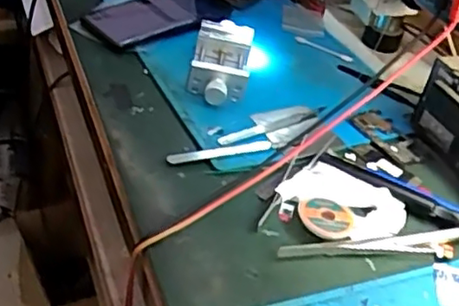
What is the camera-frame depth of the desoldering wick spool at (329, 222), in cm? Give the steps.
Edge pixels: (297, 206), (352, 229)
Real size across the view ≈ 4.6 cm
Size in pixels = √((352 - 297)² + (229 - 206)²) = 60 px
Focal length ≈ 620 px
Depth = focal length × real size / size in pixels = 620 × 4.6 / 60 = 47.5 cm
